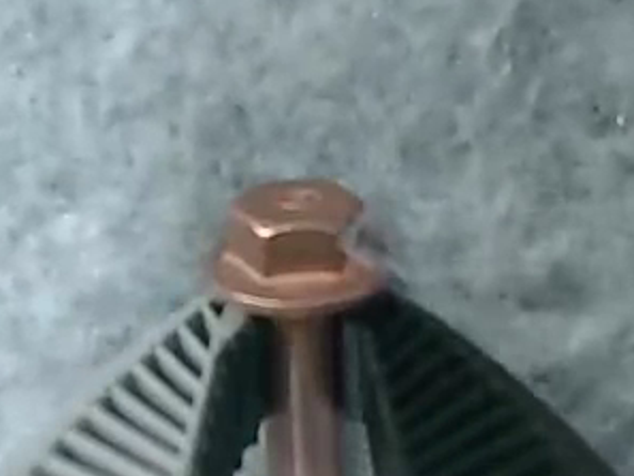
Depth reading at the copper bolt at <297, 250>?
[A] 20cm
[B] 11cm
[B]
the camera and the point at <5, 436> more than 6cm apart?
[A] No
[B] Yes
[B]
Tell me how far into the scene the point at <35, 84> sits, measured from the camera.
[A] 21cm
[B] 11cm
[B]
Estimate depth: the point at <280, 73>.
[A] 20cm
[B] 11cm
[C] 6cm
[B]
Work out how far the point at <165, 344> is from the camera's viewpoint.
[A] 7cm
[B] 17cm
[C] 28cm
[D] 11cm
[D]
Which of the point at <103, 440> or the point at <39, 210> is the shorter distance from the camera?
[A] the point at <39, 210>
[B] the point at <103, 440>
[B]
